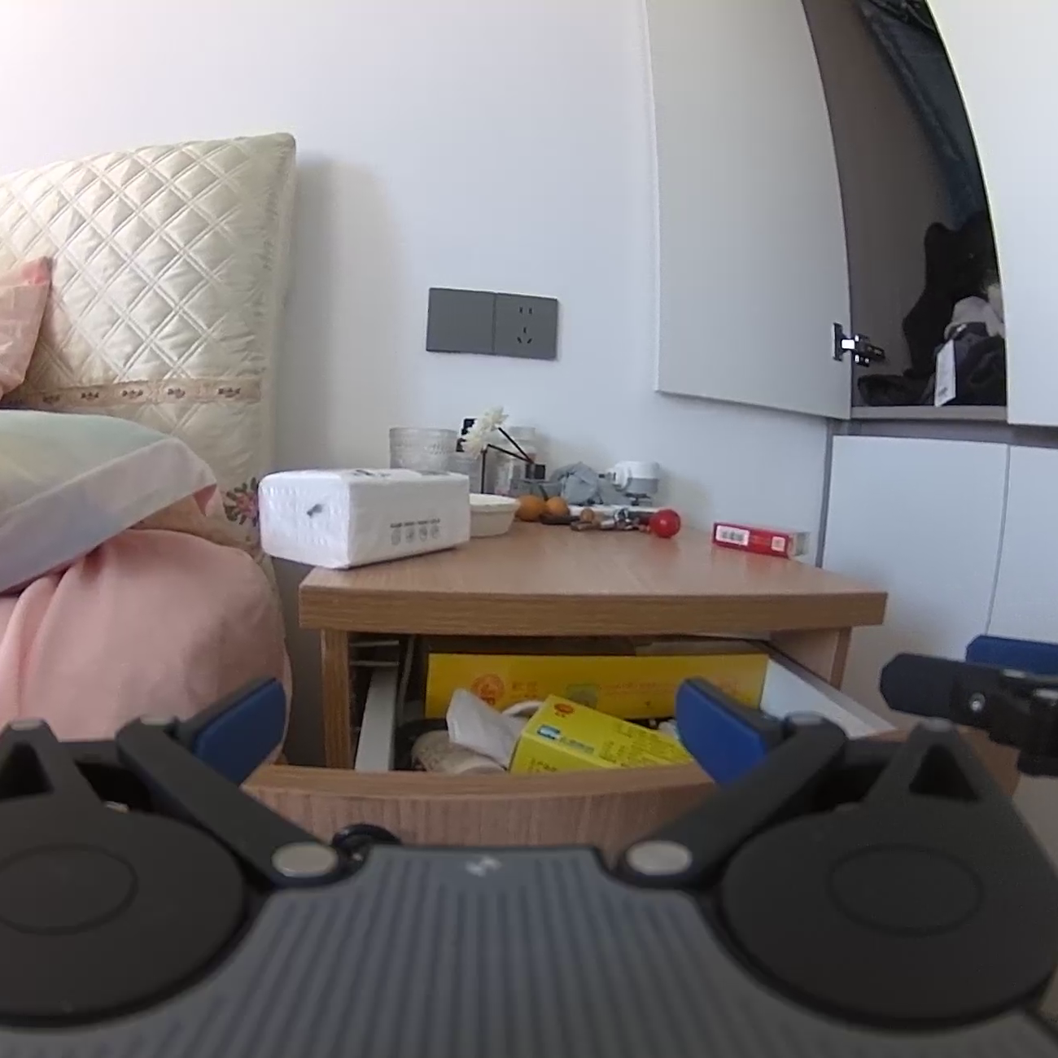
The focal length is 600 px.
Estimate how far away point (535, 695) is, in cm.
39.9
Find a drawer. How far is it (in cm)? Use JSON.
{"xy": [476, 793], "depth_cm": 18.2}
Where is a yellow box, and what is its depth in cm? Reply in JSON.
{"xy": [596, 736], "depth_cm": 31.6}
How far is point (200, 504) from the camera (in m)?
0.470
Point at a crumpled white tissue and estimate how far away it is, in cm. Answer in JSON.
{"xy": [483, 720], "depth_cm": 34.5}
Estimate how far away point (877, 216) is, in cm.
76.7
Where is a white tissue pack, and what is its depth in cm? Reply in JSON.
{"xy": [366, 513], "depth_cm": 36.4}
